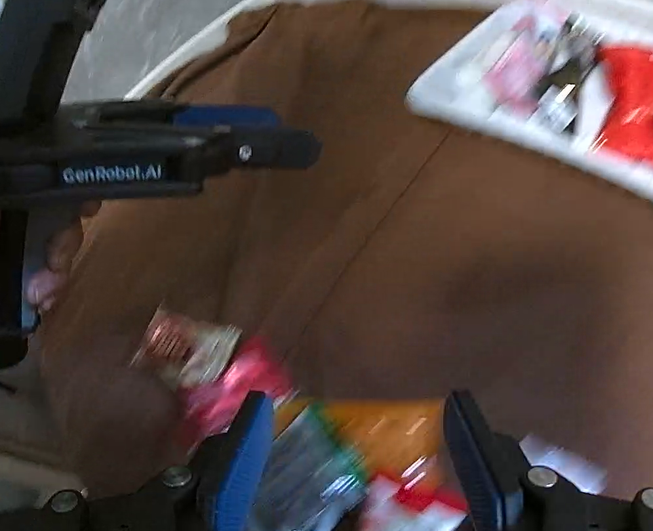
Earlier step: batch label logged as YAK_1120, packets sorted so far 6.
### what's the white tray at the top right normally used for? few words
holding or carrying small items

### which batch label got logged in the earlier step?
The logged batch label was YAK_1120.

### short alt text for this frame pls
Grippers over colorful packets on brown cloth

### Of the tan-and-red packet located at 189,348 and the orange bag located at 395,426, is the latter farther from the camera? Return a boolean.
false

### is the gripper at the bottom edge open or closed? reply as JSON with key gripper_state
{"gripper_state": "open"}

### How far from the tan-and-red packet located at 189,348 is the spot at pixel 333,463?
around 0.13 m

